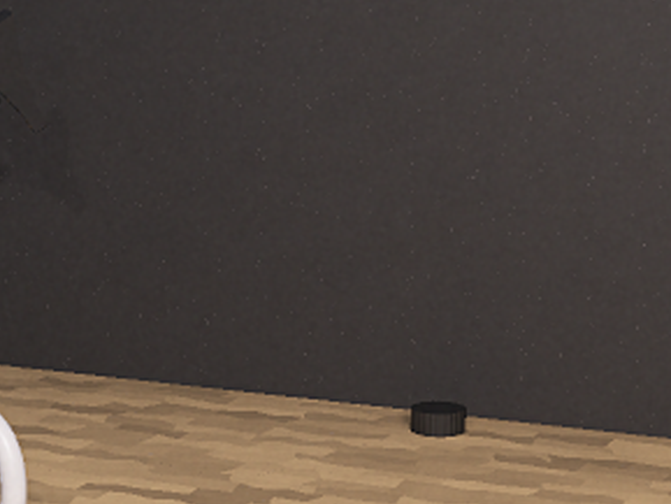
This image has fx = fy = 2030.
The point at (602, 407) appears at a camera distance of 110 cm.
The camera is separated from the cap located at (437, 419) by 108 cm.
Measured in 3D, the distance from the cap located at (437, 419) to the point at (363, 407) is 8 cm.
